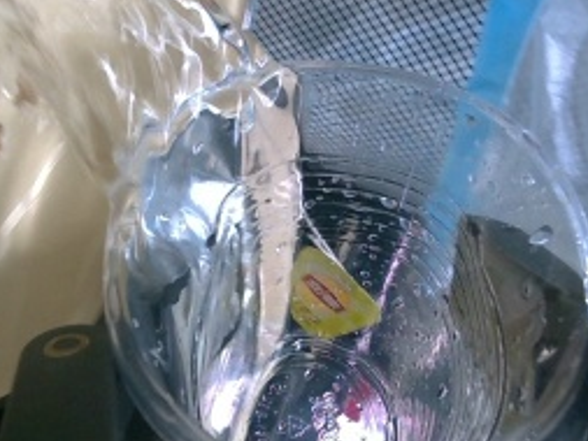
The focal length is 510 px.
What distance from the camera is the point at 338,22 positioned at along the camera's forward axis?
20.8cm

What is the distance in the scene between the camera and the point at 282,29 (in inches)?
8.49

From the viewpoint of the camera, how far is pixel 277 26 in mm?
215

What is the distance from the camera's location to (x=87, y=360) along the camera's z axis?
0.223 ft

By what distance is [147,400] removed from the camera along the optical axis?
0.070 metres

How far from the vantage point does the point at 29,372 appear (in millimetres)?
65

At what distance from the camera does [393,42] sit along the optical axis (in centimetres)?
20.6
